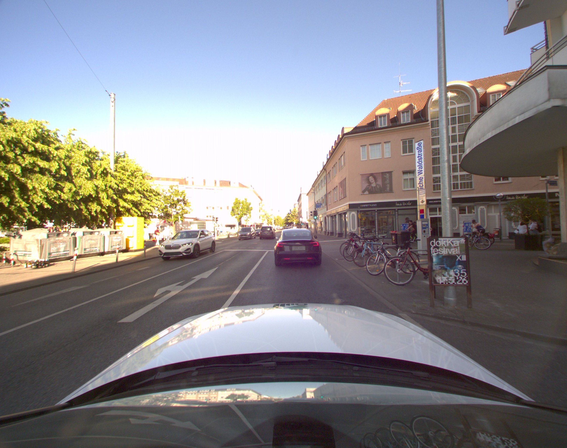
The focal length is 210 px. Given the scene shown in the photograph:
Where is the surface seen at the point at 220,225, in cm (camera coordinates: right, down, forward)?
(-2075, 74, 6609)

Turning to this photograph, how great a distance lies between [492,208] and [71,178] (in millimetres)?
30694

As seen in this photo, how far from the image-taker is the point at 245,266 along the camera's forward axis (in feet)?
27.3

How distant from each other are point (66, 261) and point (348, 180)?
2234cm

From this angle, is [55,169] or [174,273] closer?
[174,273]

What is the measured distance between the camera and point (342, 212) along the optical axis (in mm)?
25425

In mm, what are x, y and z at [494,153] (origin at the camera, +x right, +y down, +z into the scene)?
(6656, -2195, 6828)

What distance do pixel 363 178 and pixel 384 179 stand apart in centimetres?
197

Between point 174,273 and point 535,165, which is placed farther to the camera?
point 535,165

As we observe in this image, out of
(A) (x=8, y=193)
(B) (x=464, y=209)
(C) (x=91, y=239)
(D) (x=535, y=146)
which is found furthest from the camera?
(B) (x=464, y=209)

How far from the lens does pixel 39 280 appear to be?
705 cm

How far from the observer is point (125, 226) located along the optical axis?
49.1ft

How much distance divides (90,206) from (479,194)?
29329 mm

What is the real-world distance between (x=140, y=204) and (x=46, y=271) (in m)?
8.97

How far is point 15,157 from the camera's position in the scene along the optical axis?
9.22m

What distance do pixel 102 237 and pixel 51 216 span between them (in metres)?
3.25

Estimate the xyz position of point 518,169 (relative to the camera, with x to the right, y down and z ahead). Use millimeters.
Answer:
(9739, -2210, 8935)

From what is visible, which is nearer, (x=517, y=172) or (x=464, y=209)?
(x=517, y=172)

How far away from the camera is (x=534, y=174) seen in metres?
10.1

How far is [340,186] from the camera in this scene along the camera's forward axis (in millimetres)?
26120

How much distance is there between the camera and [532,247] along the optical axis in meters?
10.7

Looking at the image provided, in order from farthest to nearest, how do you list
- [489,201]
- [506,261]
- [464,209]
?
[464,209], [489,201], [506,261]

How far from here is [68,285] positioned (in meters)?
6.44
